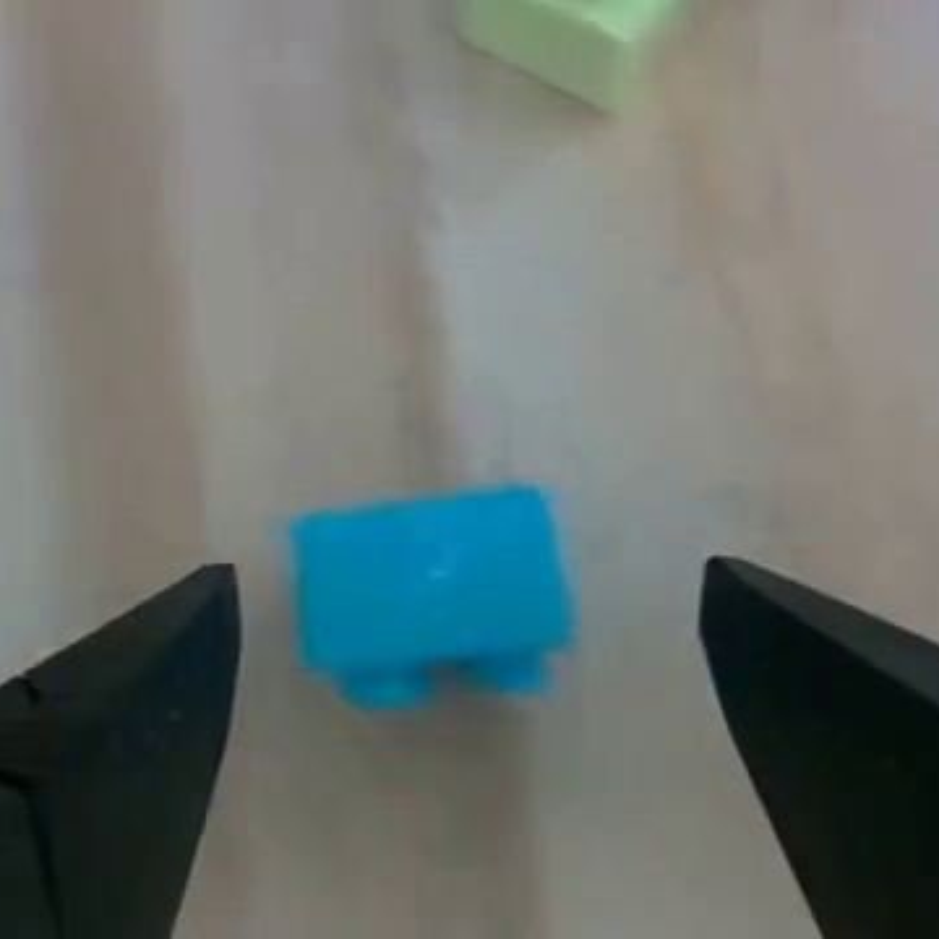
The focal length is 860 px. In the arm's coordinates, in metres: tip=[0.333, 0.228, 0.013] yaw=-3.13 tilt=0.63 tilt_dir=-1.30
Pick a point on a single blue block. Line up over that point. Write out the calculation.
Single blue block: at (434, 593)
Spot straight below the gripper: (492, 613)
Offset right in the picture ≈ -0.007 m
Offset up in the picture ≈ 0.002 m
Picture right, in the arm's axes = (cos(yaw), sin(yaw)) = (cos(-3.13), sin(-3.13)) = (-1.000, -0.012)
Picture up, in the arm's axes = (-sin(yaw), cos(yaw)) = (0.012, -1.000)
Move = offset right × picture right + offset up × picture up = -0.007 × (-1.000, -0.012) + 0.002 × (0.012, -1.000) = (0.007, -0.002) m
Goal = tip + move = (0.333, 0.228) + (0.007, -0.002) = (0.340, 0.226) m
Distance to move = √(0.007² + (-0.002)²) = 0.007 m
Lined up already (within 0.02 m)? 0.007 < 0.02, so yes
